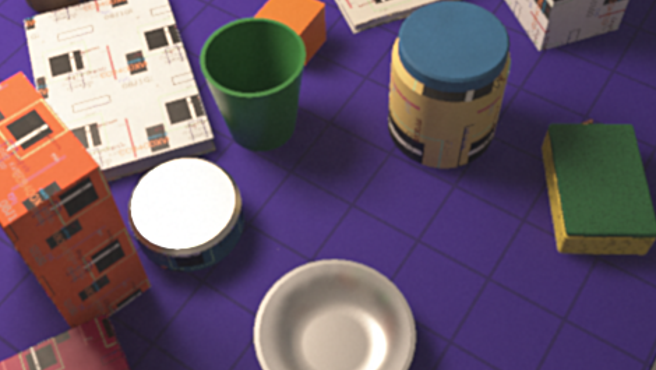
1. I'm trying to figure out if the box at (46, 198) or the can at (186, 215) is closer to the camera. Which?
The box.
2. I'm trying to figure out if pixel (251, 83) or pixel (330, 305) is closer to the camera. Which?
Pixel (330, 305).
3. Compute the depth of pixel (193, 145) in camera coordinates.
66.7 centimetres.
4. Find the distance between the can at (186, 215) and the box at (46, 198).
15.1 centimetres.
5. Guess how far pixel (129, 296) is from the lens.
59.9 centimetres.
